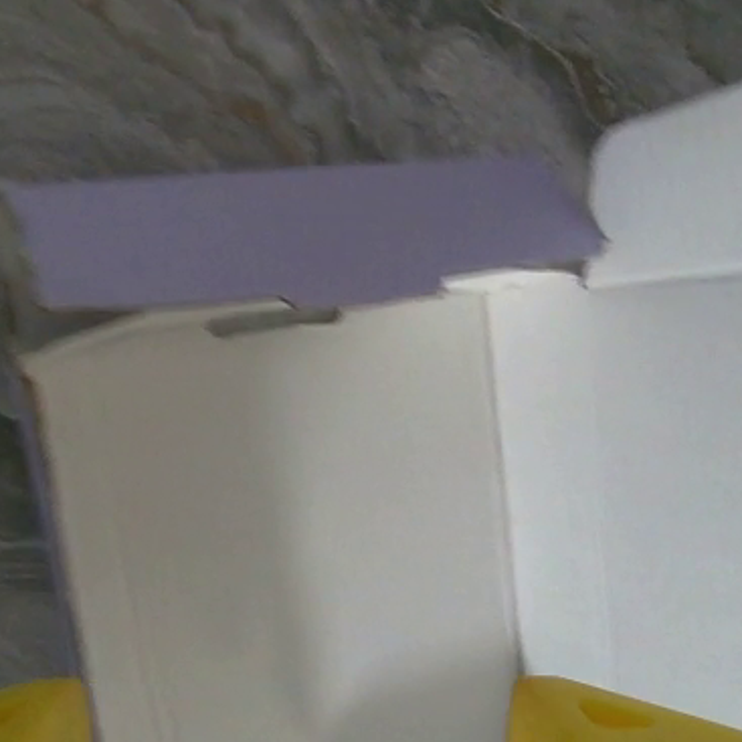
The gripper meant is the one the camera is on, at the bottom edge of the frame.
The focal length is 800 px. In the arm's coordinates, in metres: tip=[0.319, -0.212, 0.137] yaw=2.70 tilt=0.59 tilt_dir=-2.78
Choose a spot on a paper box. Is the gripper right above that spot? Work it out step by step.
Paper box: pixel (381, 466)
Going straight down, the gripper lands at: (96, 550)
Gap right in the image: about 0.084 m
Gap up in the image: about 0.019 m
Image right, in the arm's axes = (cos(yaw), sin(yaw)) = (cos(2.70), sin(2.70)) = (-0.904, 0.427)
Image up, in the arm's axes = (-sin(yaw), cos(yaw)) = (-0.427, -0.904)
Move = gap right * image right + gap up * image up = 0.084 * (-0.904, 0.427) + 0.019 * (-0.427, -0.904) = (-0.084, 0.019) m
Goal = tip + move = (0.319, -0.212) + (-0.084, 0.019) = (0.235, -0.193) m
Distance to move = sqrt((-0.084)^2 + 0.019^2) = 0.086 m
Lined up (within 0.02 m)? 0.086 >= 0.02, so no
